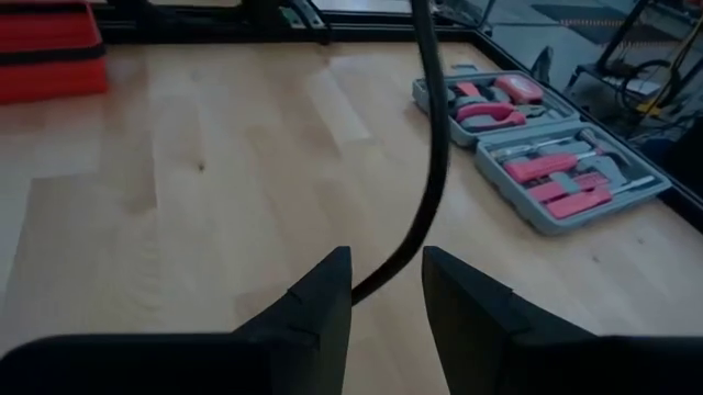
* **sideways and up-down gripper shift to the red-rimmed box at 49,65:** 29.4cm left, 5.8cm up
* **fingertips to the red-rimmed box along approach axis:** 25.3cm
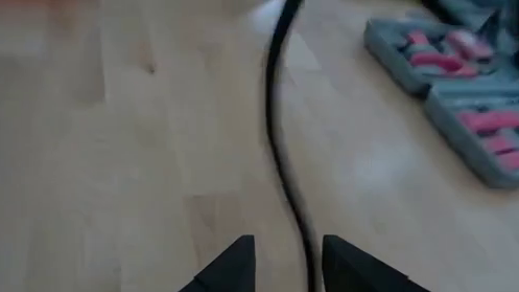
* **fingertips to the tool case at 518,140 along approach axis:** 24.4cm
